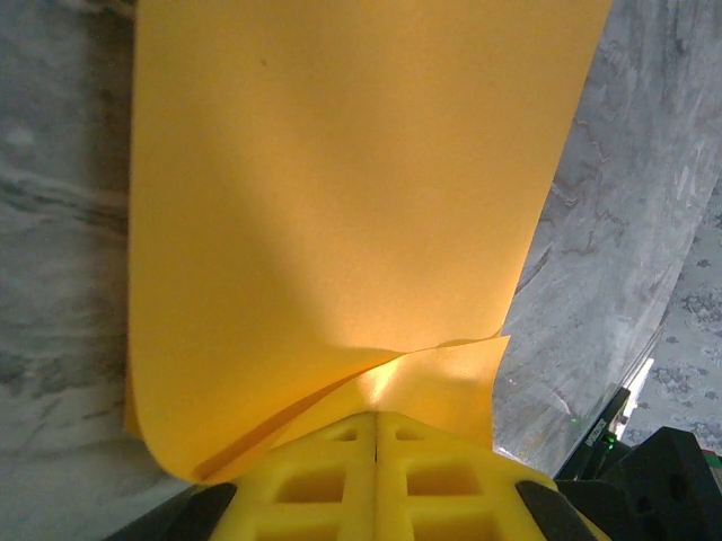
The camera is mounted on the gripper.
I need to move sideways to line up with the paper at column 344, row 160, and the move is 0.004 m left.
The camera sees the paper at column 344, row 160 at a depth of 0.064 m.
